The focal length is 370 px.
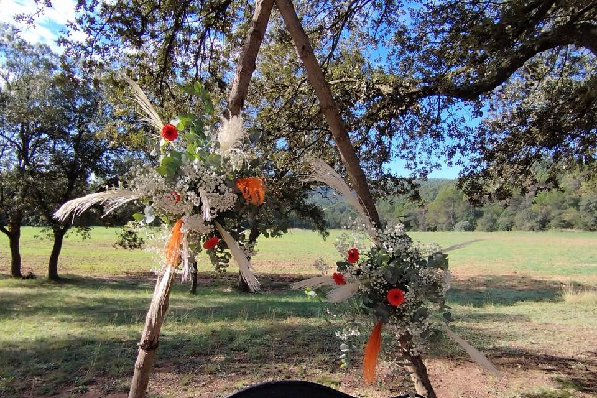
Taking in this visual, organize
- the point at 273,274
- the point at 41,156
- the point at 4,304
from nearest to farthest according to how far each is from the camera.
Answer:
the point at 4,304
the point at 41,156
the point at 273,274

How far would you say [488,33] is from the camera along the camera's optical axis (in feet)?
13.6

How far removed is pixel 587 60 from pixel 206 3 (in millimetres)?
6962

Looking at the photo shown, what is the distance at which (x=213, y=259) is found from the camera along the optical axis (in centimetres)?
219

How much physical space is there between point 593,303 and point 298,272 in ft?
58.1

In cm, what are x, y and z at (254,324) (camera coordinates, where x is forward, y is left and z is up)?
(941, 112, -317)

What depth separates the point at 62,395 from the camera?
16.3ft

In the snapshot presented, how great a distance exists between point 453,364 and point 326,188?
14.7 feet

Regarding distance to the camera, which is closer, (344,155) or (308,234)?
(344,155)

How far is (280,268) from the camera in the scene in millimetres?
29078

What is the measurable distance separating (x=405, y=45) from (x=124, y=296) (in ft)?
47.4

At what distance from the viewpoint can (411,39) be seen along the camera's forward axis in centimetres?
584

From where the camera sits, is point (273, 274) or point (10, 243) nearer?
point (10, 243)

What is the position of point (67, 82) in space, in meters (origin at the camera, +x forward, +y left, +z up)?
(4.69, 2.90, 1.46)

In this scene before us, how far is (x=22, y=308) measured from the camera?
474 inches

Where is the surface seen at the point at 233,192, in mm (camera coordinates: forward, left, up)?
(2178, 379, 38)

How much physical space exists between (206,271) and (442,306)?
2777 centimetres

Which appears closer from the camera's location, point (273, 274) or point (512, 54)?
point (512, 54)

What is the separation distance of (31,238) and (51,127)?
3354cm

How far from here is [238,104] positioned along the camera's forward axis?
8.15 ft

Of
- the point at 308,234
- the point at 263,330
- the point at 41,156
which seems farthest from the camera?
the point at 308,234

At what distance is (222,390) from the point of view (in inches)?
199

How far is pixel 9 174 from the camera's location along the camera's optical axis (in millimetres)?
15555
